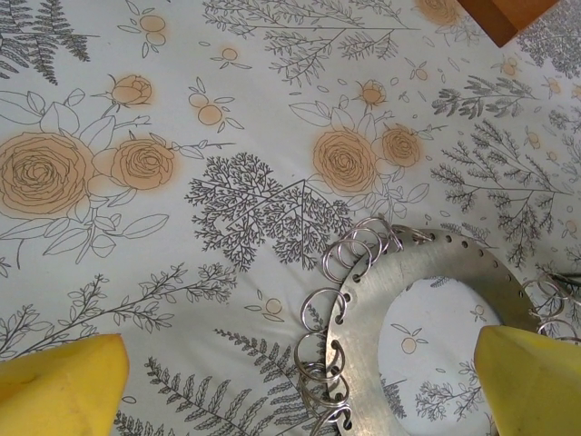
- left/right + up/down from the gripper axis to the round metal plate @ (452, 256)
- right: 89 mm and down: 36 mm
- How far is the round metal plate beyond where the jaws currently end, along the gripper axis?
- approx. 104 mm
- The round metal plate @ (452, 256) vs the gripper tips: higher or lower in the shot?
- higher
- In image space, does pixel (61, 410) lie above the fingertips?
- no
